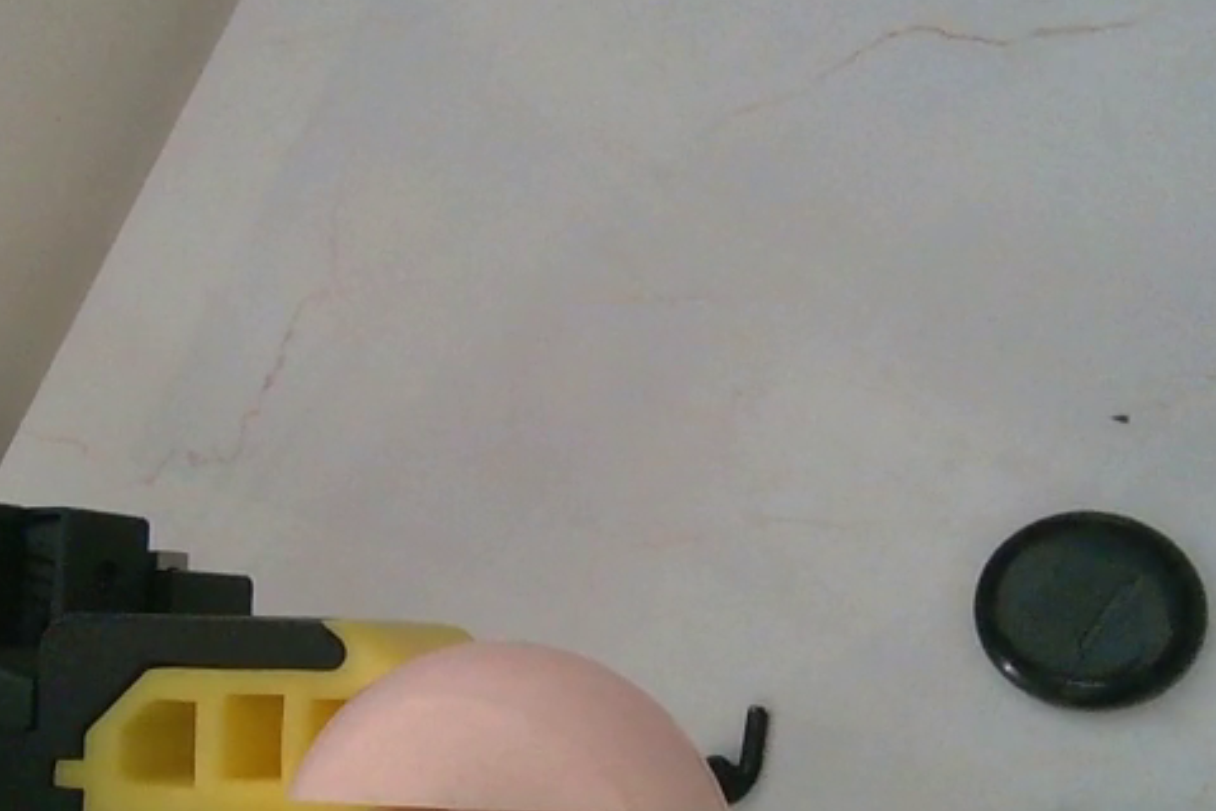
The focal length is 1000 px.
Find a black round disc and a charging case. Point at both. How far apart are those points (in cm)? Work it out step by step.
Black round disc: at (1093, 612), depth ≈ 23.8 cm
Charging case: at (513, 726), depth ≈ 9.8 cm
Gap in the image plane ≈ 14.4 cm
Depth gap = 23.8 - 9.8 = 14.0 cm
Distance = sqrt(gap in the image plane^2 + depth gap^2) = sqrt(14.4^2 + 14.0^2) = 20.1 cm
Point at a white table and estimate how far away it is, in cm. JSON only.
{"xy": [741, 224], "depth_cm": 34.2}
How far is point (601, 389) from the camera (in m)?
0.359
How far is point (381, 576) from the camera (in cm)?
39.9
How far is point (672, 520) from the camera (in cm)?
33.0
